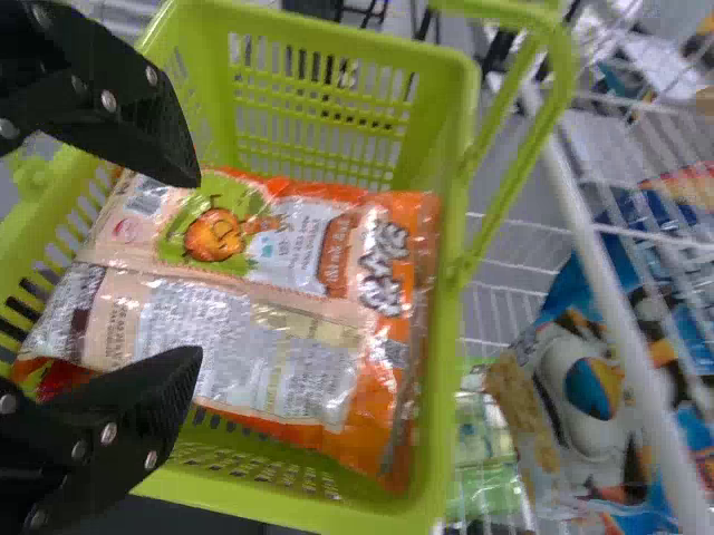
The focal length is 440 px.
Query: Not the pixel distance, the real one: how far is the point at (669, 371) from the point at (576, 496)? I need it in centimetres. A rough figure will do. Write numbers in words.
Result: fourteen centimetres
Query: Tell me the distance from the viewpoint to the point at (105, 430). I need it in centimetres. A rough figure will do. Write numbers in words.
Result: ten centimetres
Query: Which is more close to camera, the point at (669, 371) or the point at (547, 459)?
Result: the point at (669, 371)
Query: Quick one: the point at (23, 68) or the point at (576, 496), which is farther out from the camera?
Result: the point at (576, 496)
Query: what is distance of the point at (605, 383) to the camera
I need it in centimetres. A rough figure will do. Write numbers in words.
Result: thirty-six centimetres
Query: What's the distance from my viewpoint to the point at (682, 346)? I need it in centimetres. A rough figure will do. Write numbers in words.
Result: thirty-three centimetres
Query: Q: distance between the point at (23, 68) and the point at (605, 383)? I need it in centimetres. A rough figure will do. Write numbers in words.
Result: forty-one centimetres
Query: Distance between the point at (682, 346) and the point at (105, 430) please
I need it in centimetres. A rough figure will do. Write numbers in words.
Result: thirty-eight centimetres
